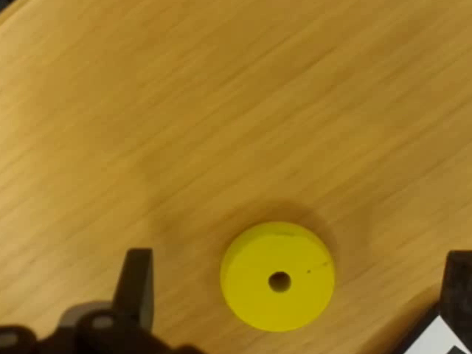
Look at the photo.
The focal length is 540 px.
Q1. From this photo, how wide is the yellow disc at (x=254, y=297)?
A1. 37 mm

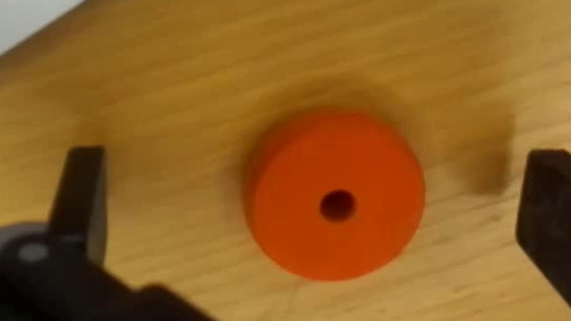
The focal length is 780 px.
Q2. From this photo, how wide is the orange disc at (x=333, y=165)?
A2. 37 mm

